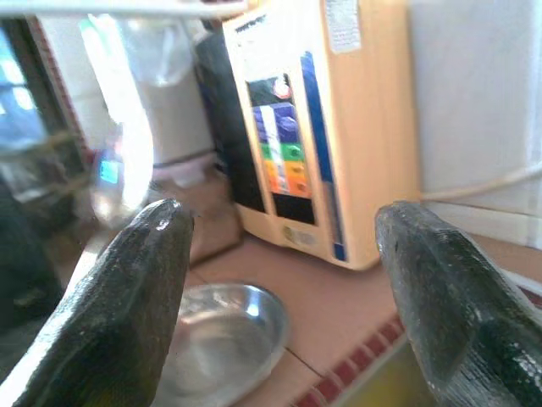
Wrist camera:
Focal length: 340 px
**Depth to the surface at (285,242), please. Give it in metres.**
Maybe 0.432 metres.

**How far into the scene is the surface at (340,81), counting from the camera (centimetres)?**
It's about 30.5 centimetres away.

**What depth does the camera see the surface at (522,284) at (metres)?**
Roughly 0.311 metres from the viewpoint.

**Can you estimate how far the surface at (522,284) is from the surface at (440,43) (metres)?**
Straight line: 0.262 metres.

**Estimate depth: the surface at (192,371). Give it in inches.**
I'd say 12.0 inches.

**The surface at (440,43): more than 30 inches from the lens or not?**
no

